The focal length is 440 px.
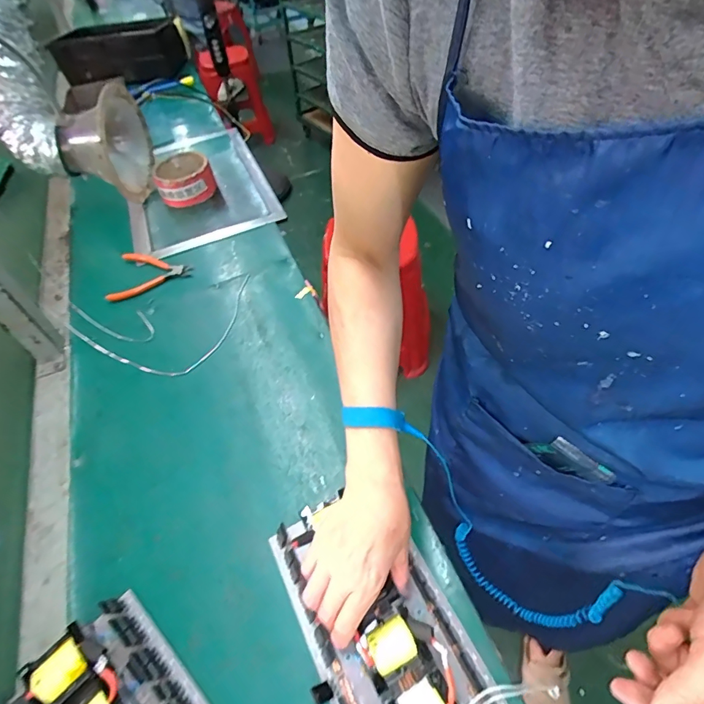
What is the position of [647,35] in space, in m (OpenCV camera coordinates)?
(0.102, -0.109, 0.151)

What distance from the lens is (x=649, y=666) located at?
29.4 cm

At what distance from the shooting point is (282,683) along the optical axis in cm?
41.8

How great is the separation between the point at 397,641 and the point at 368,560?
0.083 metres

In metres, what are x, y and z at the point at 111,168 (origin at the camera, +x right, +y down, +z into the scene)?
(-0.485, -0.371, 0.890)

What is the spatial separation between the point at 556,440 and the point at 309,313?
457 mm

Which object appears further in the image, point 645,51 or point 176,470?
point 176,470

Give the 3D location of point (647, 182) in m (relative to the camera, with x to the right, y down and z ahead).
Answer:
(0.107, -0.061, 0.159)

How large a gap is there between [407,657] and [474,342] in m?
0.284

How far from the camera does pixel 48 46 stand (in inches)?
58.13

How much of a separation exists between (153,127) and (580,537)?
1.377 m

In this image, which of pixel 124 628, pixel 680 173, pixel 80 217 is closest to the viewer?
pixel 680 173

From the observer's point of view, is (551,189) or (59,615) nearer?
(551,189)

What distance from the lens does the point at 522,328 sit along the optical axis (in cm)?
25.2

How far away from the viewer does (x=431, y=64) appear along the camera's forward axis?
0.217 metres

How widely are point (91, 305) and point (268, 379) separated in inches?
14.32

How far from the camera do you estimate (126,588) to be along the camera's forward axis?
48.3 cm

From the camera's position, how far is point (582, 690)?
0.992 m

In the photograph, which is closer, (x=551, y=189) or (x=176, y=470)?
(x=551, y=189)

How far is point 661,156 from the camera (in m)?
0.152

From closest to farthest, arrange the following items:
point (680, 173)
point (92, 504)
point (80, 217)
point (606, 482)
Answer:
point (680, 173)
point (606, 482)
point (92, 504)
point (80, 217)

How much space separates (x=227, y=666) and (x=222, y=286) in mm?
564

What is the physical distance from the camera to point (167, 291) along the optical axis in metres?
0.793
